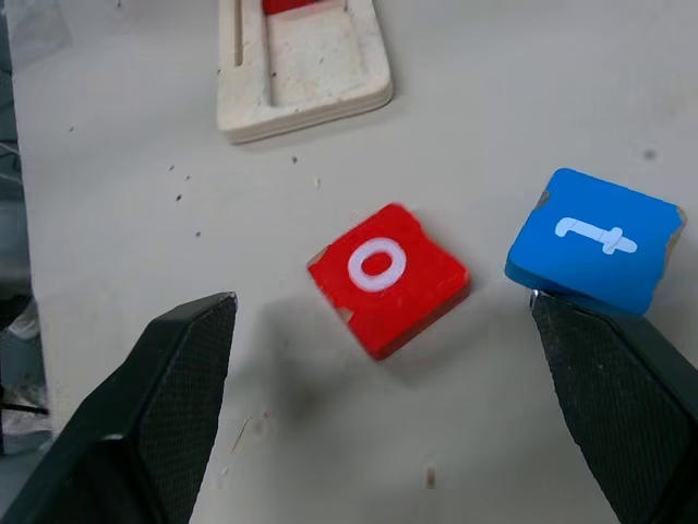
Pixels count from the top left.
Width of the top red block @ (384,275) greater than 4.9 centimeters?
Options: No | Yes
No
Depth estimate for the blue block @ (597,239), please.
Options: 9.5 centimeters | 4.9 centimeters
9.5 centimeters
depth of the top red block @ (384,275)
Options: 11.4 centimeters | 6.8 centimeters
11.4 centimeters
